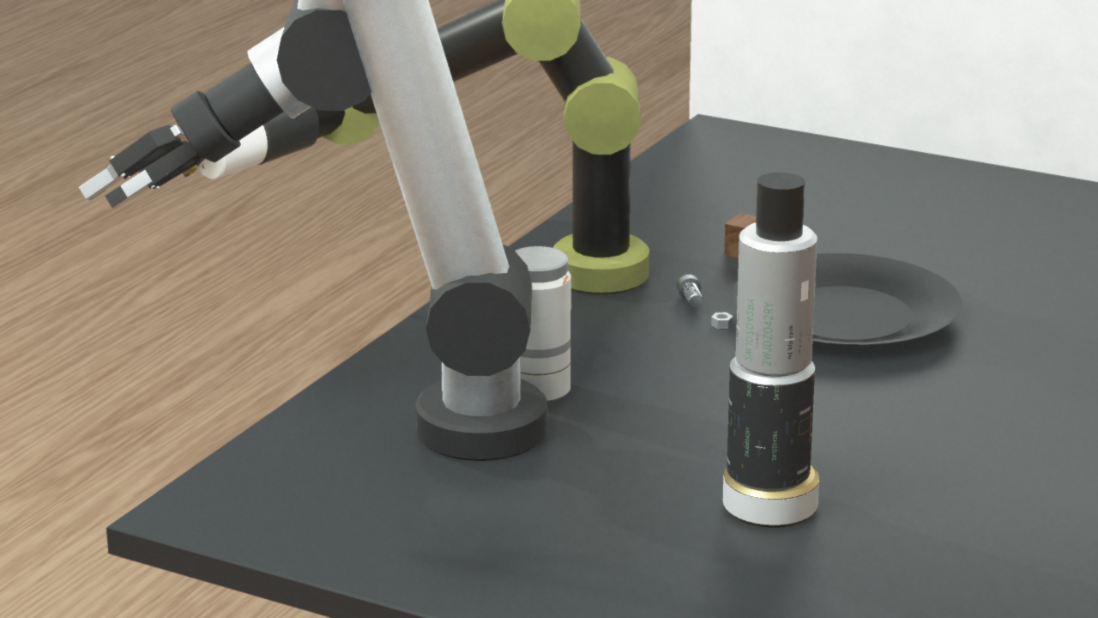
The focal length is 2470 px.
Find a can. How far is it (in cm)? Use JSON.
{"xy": [769, 428], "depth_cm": 213.7}
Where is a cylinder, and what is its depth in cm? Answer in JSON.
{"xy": [780, 207], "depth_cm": 207.1}
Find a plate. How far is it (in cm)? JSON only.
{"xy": [877, 299], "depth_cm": 262.5}
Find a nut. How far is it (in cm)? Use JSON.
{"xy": [721, 320], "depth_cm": 256.3}
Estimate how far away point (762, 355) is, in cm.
211.5
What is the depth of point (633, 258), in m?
2.651
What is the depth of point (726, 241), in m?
2.743
